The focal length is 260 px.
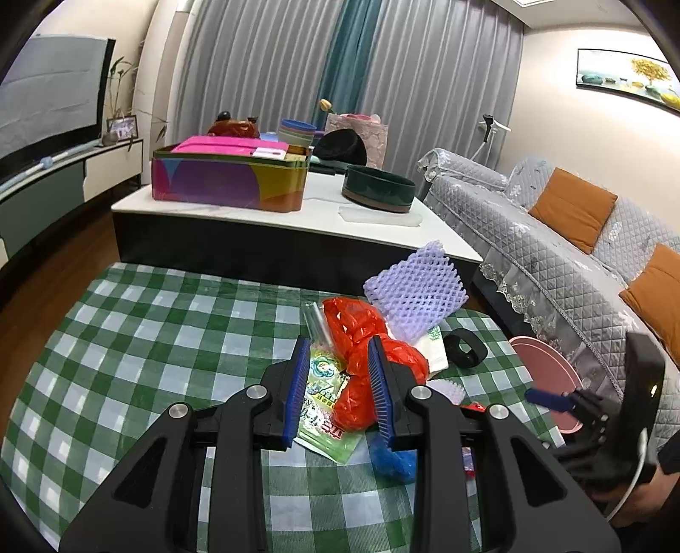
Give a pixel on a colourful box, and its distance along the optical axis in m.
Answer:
(230, 179), 0.311 m

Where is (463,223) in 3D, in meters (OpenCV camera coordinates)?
(0.631, -0.277, 1.223)

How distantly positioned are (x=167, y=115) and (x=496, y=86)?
274.7 cm

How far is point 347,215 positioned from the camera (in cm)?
37.8

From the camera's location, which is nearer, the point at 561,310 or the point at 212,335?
the point at 212,335

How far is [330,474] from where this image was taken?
0.17 metres

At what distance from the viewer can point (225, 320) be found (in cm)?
29.6

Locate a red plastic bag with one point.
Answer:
(361, 348)

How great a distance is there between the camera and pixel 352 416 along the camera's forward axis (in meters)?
0.19

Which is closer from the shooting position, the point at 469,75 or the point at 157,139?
the point at 157,139

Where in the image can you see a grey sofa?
(574,255)

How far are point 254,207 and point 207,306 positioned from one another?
0.15m

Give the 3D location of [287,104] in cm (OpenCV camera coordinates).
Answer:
(-41.0, -134.2, 168.4)

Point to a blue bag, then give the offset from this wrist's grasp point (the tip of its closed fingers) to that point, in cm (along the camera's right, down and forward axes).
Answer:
(393,460), offset (4.3, 11.1, 3.9)

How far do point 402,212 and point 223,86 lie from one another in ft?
6.63

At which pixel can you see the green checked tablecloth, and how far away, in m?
(140,340), 0.228 m

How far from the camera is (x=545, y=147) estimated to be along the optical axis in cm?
136.2

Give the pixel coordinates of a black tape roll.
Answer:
(466,351)

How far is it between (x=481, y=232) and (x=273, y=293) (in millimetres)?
1054

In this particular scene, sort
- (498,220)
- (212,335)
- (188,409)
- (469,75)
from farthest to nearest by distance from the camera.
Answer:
(469,75) > (498,220) > (212,335) > (188,409)

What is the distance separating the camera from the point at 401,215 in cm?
42.2

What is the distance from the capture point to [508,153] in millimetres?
1827

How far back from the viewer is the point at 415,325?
0.932 feet
